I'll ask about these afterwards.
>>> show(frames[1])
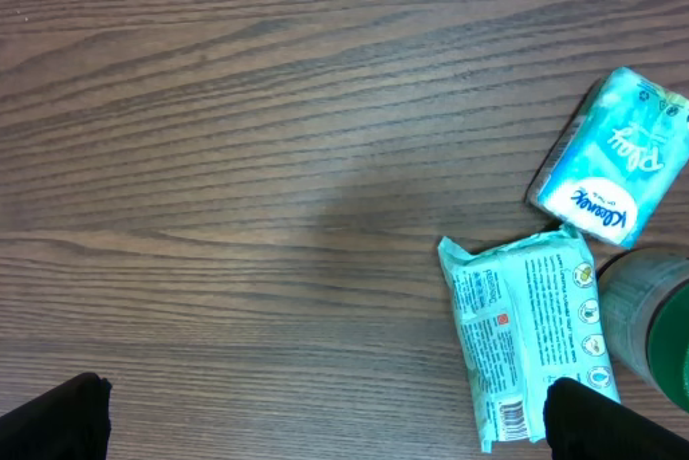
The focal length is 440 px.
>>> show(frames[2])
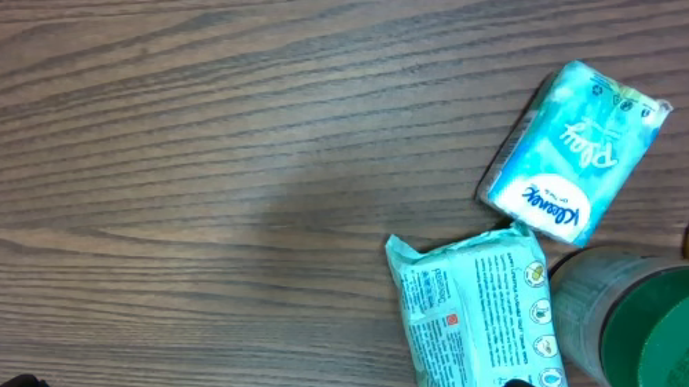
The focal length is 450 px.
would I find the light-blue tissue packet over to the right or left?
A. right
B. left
A
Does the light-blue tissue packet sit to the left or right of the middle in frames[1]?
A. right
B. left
A
